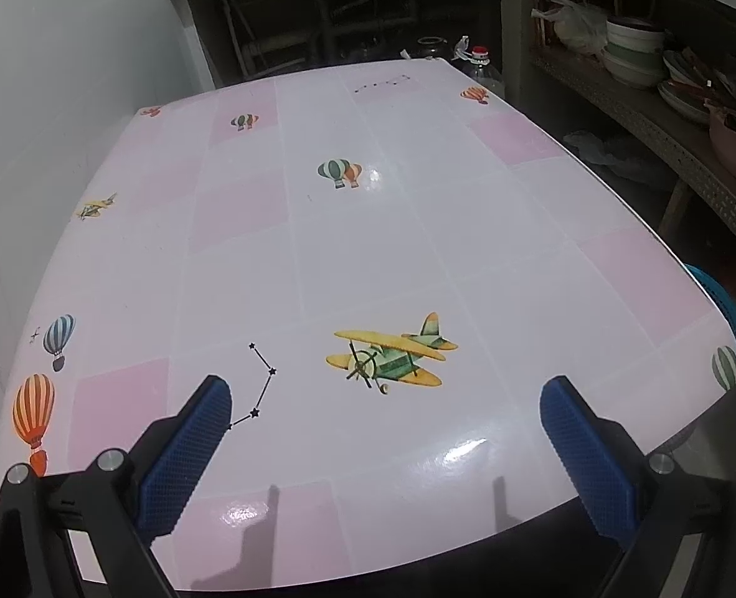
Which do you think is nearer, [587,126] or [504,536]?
[504,536]

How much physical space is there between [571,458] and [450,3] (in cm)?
156.8

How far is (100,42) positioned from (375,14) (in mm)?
1041

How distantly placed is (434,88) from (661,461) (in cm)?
46.7

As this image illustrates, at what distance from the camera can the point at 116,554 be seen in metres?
0.043

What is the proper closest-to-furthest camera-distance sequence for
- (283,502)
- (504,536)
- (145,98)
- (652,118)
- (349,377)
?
1. (504,536)
2. (283,502)
3. (349,377)
4. (652,118)
5. (145,98)

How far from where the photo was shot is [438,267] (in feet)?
0.761

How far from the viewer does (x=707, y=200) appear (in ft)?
1.459

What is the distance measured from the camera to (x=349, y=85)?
463 millimetres

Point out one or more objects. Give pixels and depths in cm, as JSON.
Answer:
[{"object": "pink table", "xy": [319, 244], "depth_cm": 26.8}]

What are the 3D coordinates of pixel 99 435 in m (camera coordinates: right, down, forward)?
(-0.175, 0.092, 0.195)

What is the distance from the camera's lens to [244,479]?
0.172 m

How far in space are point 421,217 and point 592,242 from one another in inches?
4.75

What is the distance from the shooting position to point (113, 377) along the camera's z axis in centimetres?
22.2

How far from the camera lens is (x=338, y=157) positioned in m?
0.338

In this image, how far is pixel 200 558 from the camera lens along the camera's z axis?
0.146 metres

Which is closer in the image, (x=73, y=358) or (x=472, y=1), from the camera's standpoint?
(x=73, y=358)

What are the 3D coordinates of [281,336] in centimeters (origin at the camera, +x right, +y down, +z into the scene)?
(-5.2, 2.3, 22.5)
